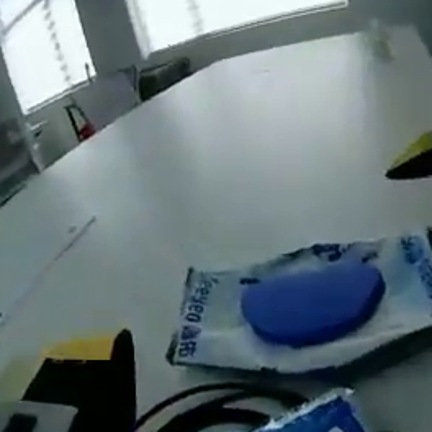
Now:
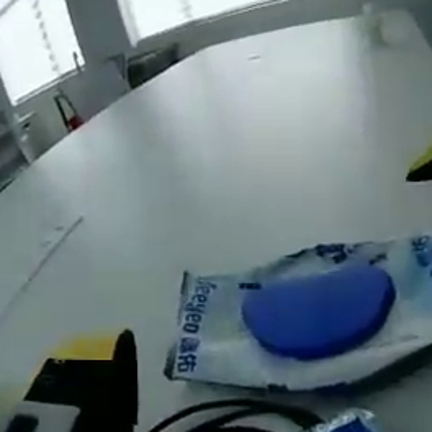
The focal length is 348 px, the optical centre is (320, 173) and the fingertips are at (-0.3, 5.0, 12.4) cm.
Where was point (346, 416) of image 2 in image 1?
[328, 395]
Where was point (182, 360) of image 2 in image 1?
[183, 346]
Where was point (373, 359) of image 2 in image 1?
[360, 345]
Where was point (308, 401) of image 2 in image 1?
[297, 384]
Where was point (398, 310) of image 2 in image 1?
[386, 303]
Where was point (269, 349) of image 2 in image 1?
[264, 336]
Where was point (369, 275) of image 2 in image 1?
[360, 271]
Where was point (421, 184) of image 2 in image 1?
[405, 183]
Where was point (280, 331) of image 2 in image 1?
[275, 320]
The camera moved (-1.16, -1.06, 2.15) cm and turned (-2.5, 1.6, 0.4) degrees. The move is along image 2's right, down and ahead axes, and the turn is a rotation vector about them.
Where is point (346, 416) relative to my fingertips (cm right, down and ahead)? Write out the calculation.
In image 1: (328, 395)
Lens distortion: too large to triangulate
Estimated depth ~ 14.4 cm
Right of the camera ~ 1.3 cm
Down from the camera ~ 12.3 cm
Offset = (right, down, depth) - fingertips = (1.3, 12.3, 14.4) - (-0.3, 5.0, 12.4) = (1.6, 7.3, 2.0) cm
If I closed now, would that point be between the fingertips? no
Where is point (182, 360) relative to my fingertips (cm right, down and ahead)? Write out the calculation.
In image 1: (183, 346)
Lens distortion: too large to triangulate
Estimated depth ~ 20.2 cm
Right of the camera ~ -9.6 cm
Down from the camera ~ 13.0 cm
Offset = (right, down, depth) - fingertips = (-9.6, 13.0, 20.2) - (-0.3, 5.0, 12.4) = (-9.3, 8.0, 7.8) cm
If I closed now, would that point be between the fingertips? no
